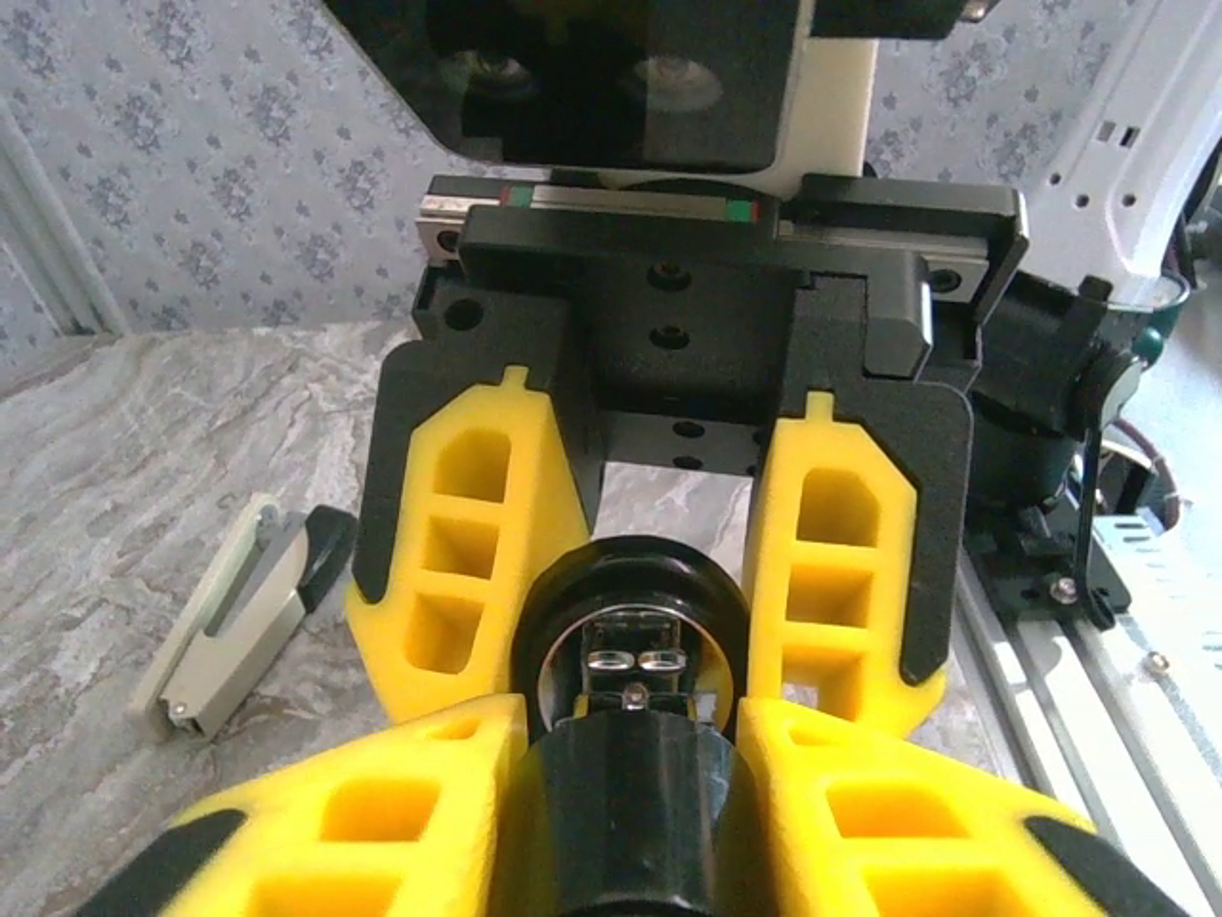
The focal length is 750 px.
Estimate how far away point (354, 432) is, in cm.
55.1
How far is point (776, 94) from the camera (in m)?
0.07
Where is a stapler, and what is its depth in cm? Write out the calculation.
Location: (277, 564)
Endpoints: (180, 728), (306, 515)
Span in pixels = √((306 - 180)² + (728 - 515)²) = 247 px
Physical span ≈ 13.4 cm
Depth = focal length × physical span / span in pixels = 750 × 13.4 / 247 = 40.7 cm
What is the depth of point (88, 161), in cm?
65.5
